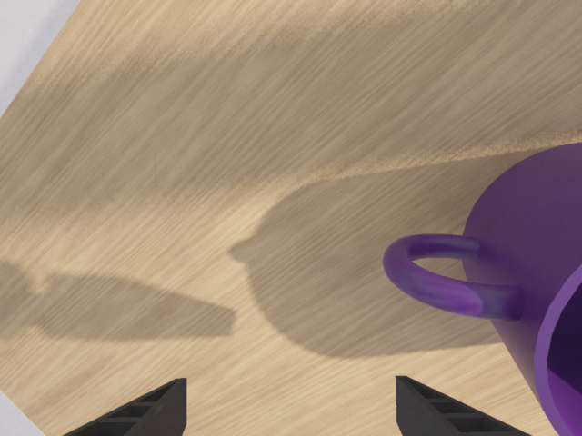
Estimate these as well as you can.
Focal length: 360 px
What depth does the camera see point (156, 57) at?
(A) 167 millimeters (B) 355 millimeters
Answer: A
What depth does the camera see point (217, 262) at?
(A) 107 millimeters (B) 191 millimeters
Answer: B
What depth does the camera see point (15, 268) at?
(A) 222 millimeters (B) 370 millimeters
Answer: A
